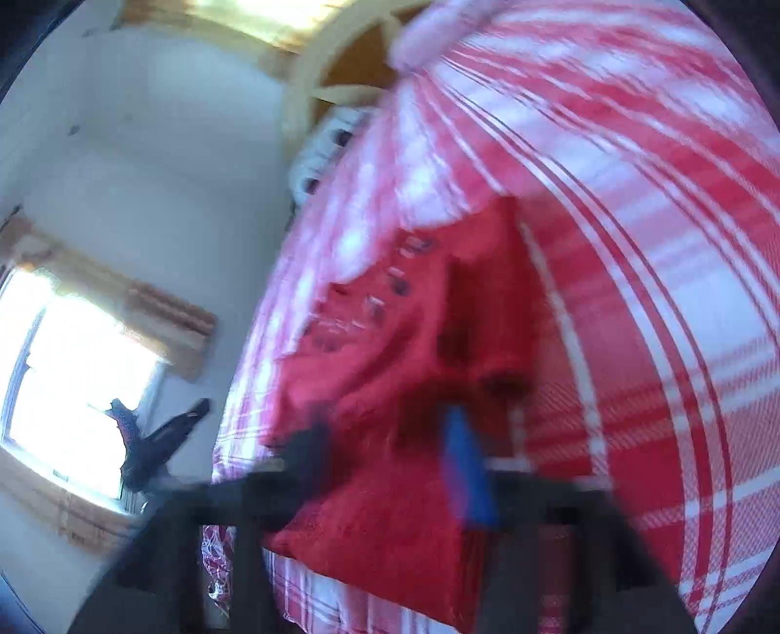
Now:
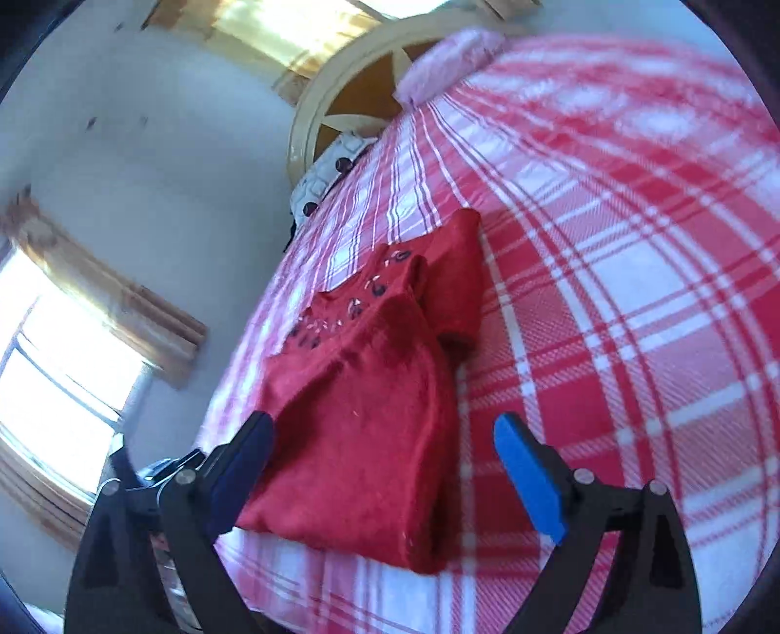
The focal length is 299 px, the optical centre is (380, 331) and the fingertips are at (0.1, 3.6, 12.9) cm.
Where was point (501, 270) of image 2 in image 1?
[555, 278]
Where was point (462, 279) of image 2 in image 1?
[512, 294]
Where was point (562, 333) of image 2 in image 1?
[637, 377]
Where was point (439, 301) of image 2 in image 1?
[482, 321]
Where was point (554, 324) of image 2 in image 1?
[627, 362]
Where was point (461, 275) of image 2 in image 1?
[510, 288]
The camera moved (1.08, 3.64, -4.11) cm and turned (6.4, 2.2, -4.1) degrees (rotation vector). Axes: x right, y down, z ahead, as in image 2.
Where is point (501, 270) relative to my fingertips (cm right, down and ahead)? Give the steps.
Same point in image 1: (555, 278)
Lens distortion: noticeable, but triangulation still works here
Corrected for the turn = (555, 278) rotated by (-6.4, -2.2, 4.1) degrees = (540, 324)
Disparity in y = 324 − 270 = 54 px
Pixels from centre = 324 − 331 = -7 px
Depth = (focal length × move down − pixels from centre × move ahead) / disparity = (299 × 3.64 − (-7) × (-4.11)) / 54 = (1088.36 − 28.77) / 54 = 1059.59 / 54 = 19.6 cm
Right of the camera ≈ 8.6 cm
Down from the camera ≈ -4.2 cm
From the fingertips = (right, down, depth) − fingertips = (8.6, -4.2, 19.6) − (0.1, 3.6, 12.9) = (8.5, -7.8, 6.7) cm
If I closed now, would that point be between the fingertips? no
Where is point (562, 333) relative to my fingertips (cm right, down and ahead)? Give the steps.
Same point in image 1: (637, 377)
Lens distortion: too large to triangulate
Depth by eye ≈ 13.3 cm
Right of the camera ≈ 9.4 cm
Down from the camera ≈ 0.1 cm
From the fingertips = (right, down, depth) − fingertips = (9.4, 0.1, 13.3) − (0.1, 3.6, 12.9) = (9.3, -3.5, 0.4) cm
If I closed now, would that point be between the fingertips? no
